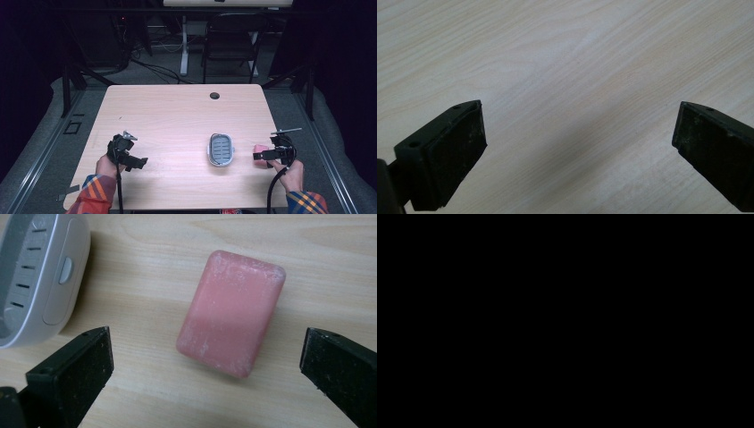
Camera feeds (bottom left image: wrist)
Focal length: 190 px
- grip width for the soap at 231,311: 5.0 cm
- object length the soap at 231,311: 7.4 cm
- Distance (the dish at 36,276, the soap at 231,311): 13.2 cm
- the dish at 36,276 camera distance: 12.9 cm
